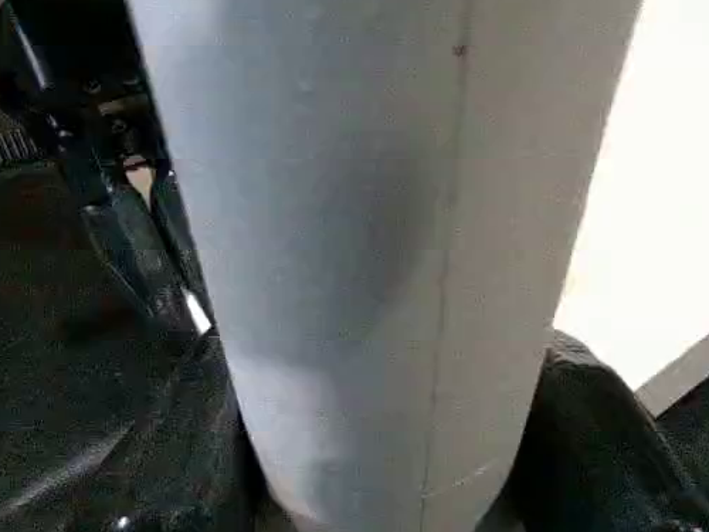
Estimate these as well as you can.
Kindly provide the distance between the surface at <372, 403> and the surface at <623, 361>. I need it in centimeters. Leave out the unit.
14.7
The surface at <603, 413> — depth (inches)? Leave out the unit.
2.9
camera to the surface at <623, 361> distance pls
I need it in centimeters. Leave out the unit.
17.9
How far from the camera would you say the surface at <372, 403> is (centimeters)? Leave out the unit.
6.0
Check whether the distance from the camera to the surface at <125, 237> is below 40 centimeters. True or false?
True.
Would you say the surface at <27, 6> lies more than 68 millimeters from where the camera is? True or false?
True.
